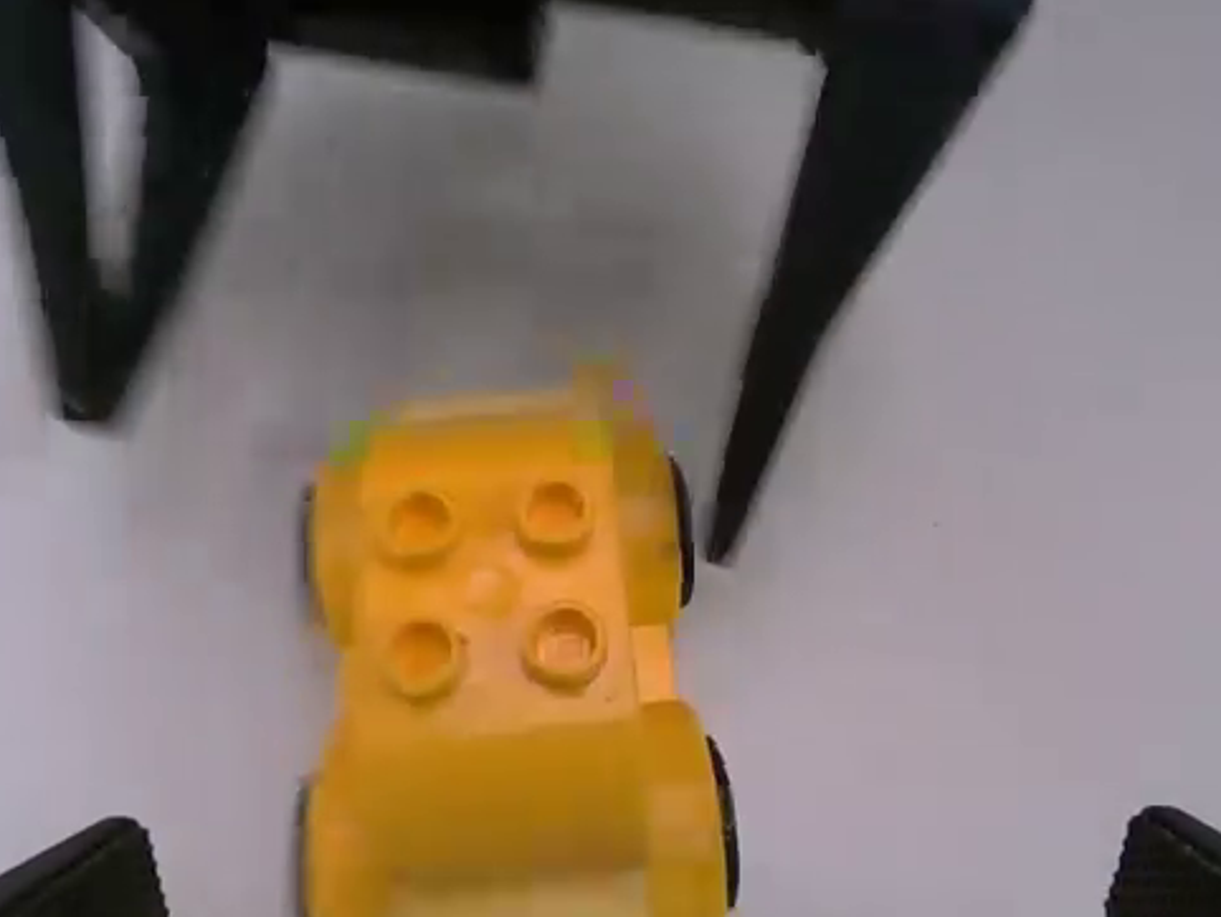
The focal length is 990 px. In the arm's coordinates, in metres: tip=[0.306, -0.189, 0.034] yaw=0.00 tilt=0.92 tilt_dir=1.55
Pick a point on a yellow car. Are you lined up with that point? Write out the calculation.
Yellow car: at (500, 733)
Going straight down, the gripper lands at: (636, 901)
Gap right in the picture ≈ -0.016 m
Gap up in the picture ≈ 0.017 m
Picture right, in the arm's axes = (cos(yaw), sin(yaw)) = (cos(0.00), sin(0.00)) = (1.000, 0.000)
Picture up, in the arm's axes = (-sin(yaw), cos(yaw)) = (0.000, 1.000)
Move = gap right × picture right + gap up × picture up = -0.016 × (1.000, 0.000) + 0.017 × (0.000, 1.000) = (-0.016, 0.017) m
Target = tip + move = (0.306, -0.189) + (-0.016, 0.017) = (0.290, -0.172) m
Length of the move = √((-0.016)² + 0.017²) = 0.023 m
Lined up (within 0.02 m)? 0.023 ≥ 0.02, so no
